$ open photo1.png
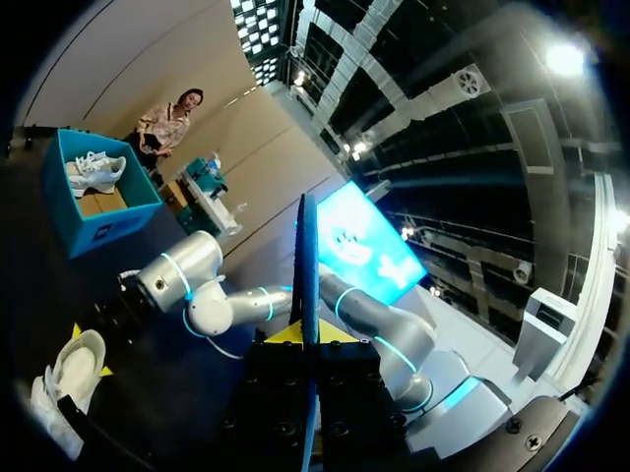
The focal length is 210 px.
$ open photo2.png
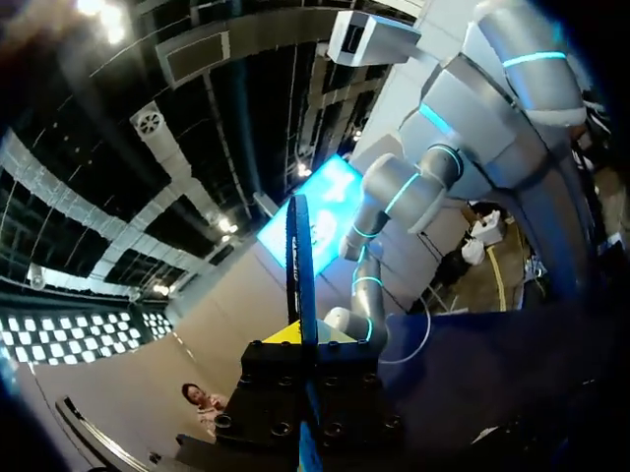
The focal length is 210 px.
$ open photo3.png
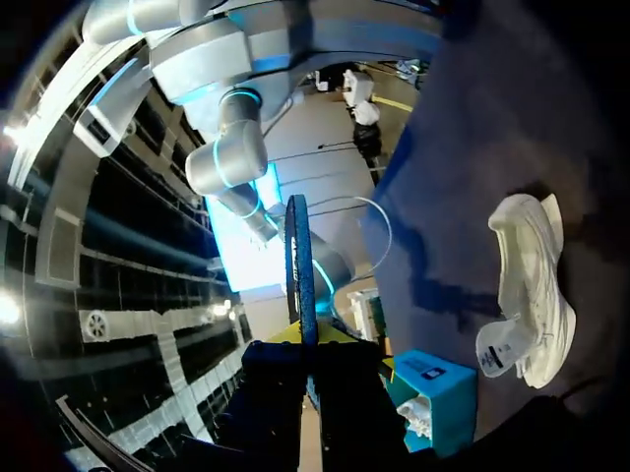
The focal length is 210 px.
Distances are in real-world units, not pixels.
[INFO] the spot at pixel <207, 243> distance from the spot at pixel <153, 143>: 3.4 m
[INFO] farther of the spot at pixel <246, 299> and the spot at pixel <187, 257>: the spot at pixel <187, 257>
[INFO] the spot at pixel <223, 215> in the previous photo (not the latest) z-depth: 6.7 m
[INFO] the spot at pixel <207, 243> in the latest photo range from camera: 5.7 m
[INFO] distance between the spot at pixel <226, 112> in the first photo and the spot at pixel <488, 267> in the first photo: 6.2 m
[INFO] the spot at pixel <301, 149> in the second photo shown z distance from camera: 6.6 m
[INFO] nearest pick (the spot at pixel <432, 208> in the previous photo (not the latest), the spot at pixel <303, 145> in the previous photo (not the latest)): the spot at pixel <432, 208> in the previous photo (not the latest)
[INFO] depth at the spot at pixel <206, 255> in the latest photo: 5.6 m
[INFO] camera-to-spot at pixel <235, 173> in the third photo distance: 0.4 m
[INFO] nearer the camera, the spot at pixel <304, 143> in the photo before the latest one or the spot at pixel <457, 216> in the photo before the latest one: the spot at pixel <457, 216> in the photo before the latest one
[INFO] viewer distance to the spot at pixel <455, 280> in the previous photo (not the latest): 2.0 m
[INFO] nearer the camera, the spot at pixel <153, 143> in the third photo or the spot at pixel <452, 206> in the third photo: the spot at pixel <452, 206> in the third photo
